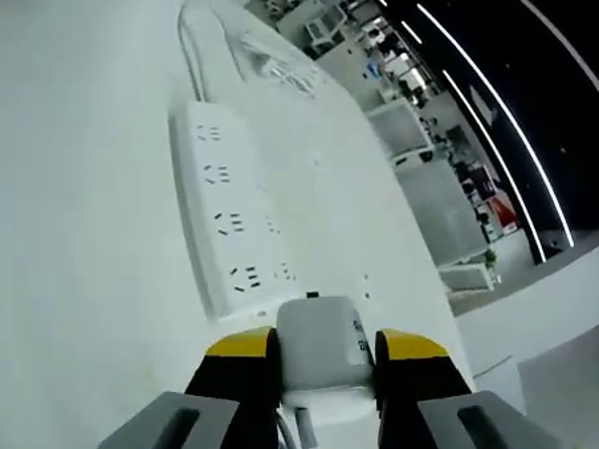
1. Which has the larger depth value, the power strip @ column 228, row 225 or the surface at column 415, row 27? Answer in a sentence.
Seen from the camera, of the power strip @ column 228, row 225 and the surface at column 415, row 27 the further one is the surface at column 415, row 27.
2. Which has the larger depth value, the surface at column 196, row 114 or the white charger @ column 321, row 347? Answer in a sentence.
Seen from the camera, of the surface at column 196, row 114 and the white charger @ column 321, row 347 the further one is the surface at column 196, row 114.
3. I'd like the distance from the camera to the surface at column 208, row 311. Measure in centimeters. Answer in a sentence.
The depth of the surface at column 208, row 311 is 19.6 cm.
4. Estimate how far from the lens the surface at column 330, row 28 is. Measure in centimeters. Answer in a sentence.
The surface at column 330, row 28 is at a depth of 265.0 cm.
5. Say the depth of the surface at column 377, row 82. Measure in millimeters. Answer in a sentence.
Seen from the camera, the surface at column 377, row 82 lies at a depth of 2372 mm.
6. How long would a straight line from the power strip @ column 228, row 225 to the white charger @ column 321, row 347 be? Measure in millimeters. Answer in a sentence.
In the real scene, the power strip @ column 228, row 225 and the white charger @ column 321, row 347 are separated by 141 mm, point to point.
